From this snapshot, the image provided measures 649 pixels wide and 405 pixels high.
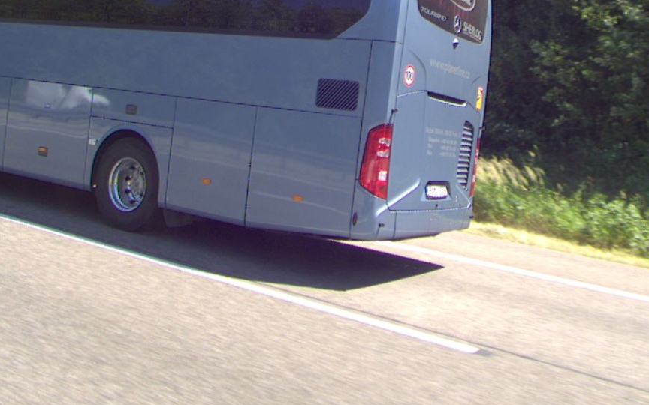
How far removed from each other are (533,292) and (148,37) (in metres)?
5.08

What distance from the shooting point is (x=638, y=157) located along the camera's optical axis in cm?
1627

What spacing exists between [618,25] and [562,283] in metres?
10.2

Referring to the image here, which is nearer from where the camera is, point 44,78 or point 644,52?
point 44,78

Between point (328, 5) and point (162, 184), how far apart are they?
3332 mm

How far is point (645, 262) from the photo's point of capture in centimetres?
1231

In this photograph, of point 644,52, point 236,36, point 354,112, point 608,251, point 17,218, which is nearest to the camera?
point 354,112

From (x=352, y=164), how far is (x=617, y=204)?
8.95 metres

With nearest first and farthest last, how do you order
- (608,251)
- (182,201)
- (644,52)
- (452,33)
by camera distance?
(452,33) < (182,201) < (608,251) < (644,52)

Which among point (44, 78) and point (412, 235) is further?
point (44, 78)

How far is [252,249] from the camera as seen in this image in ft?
28.5

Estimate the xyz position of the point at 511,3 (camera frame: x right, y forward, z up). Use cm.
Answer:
(166, 641, 171)

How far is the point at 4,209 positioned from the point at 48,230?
1.36 meters

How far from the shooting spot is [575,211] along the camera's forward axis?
14.4 meters

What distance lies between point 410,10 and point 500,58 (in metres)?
0.92

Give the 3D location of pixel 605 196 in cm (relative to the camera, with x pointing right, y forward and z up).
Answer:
(587, 1531, 14)

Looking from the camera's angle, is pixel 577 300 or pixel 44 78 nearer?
pixel 577 300

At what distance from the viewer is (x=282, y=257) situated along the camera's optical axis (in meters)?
8.43

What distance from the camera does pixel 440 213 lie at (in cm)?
641

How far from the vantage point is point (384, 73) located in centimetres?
668

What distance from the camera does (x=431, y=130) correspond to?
642cm

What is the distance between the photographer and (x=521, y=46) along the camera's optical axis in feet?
22.1

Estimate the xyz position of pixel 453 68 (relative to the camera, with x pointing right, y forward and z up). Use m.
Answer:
(1.12, 6.31, 1.12)
